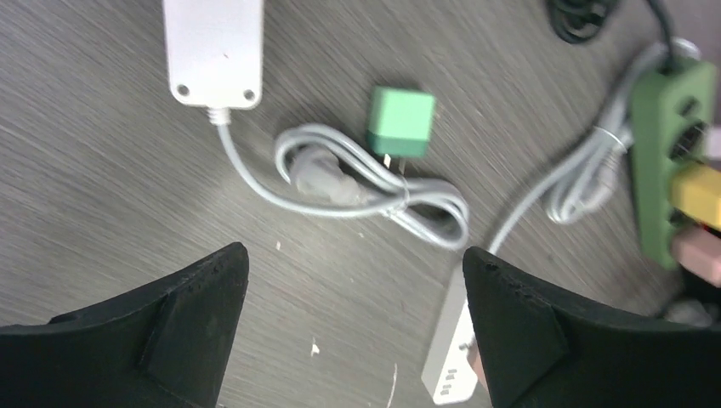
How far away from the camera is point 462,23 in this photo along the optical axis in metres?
0.27

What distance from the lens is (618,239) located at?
411mm

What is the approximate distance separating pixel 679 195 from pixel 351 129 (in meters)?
0.30

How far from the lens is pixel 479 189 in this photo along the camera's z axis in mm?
330

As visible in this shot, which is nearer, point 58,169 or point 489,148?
point 58,169

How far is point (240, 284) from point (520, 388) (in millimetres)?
99

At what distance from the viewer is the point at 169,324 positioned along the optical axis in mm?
87

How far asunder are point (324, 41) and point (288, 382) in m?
0.31

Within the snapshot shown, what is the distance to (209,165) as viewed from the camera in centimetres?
25.7

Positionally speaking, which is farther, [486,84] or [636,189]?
[636,189]

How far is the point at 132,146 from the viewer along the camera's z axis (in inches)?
9.41

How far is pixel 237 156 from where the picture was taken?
0.775ft

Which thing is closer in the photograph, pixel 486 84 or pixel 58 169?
pixel 58 169

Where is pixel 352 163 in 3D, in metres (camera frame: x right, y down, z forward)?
(-0.005, -0.029, 0.250)

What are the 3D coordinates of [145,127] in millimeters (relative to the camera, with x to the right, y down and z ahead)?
(-139, -52, 236)

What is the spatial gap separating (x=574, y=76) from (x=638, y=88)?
48mm

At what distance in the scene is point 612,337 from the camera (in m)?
0.06
